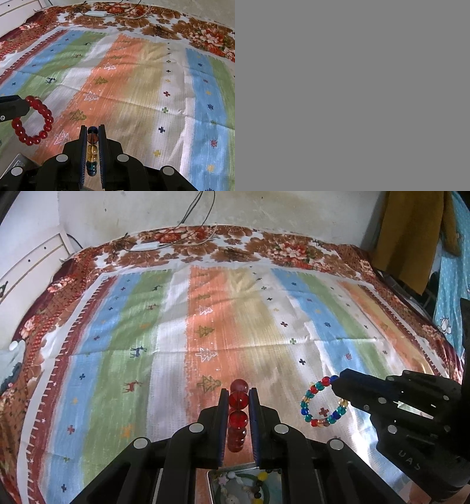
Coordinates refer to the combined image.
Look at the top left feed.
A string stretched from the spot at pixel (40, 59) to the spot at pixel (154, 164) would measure 52cm.
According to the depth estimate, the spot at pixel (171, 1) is 77cm from the camera.
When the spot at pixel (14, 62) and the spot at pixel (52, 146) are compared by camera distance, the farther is the spot at pixel (14, 62).
